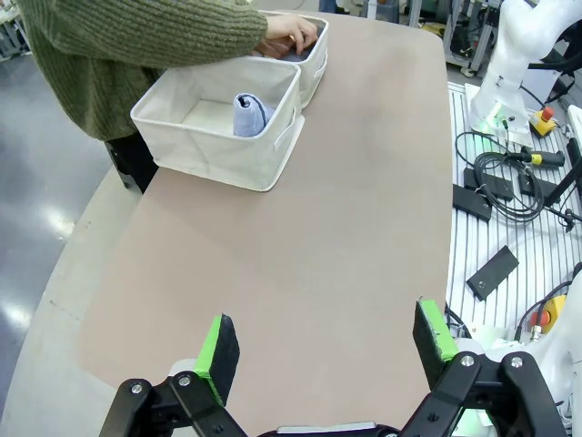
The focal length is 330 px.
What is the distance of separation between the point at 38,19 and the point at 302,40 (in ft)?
1.858

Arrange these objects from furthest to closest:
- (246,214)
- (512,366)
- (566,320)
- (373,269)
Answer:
(246,214)
(373,269)
(566,320)
(512,366)

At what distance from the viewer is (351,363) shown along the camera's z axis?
46.0 cm

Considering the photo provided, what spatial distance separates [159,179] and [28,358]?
150.2cm

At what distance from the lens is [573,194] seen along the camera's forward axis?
73.6 cm

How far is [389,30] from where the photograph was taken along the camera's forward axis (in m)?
0.899

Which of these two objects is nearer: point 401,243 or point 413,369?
point 413,369

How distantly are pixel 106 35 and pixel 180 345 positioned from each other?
52.8cm

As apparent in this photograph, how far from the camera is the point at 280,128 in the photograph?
22.05 inches

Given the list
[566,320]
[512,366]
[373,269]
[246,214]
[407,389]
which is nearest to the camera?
[512,366]

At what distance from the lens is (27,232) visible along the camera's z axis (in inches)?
64.35

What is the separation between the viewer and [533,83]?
166.4 centimetres

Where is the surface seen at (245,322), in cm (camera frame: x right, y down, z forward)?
(-6.8, 15.9, 49.9)

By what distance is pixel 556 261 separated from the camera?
0.651 metres

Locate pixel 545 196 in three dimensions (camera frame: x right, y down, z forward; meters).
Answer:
(0.718, -0.071, 0.724)

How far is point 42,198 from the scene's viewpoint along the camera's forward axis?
175.8 cm

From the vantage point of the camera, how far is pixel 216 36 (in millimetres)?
517

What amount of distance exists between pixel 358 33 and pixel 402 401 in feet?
3.174

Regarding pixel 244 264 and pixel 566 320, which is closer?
pixel 566 320

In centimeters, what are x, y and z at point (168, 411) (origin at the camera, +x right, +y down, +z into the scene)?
(-3.9, 6.2, 9.0)

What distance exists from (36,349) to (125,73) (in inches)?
59.87

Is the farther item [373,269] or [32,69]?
[32,69]

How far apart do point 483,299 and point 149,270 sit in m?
0.678
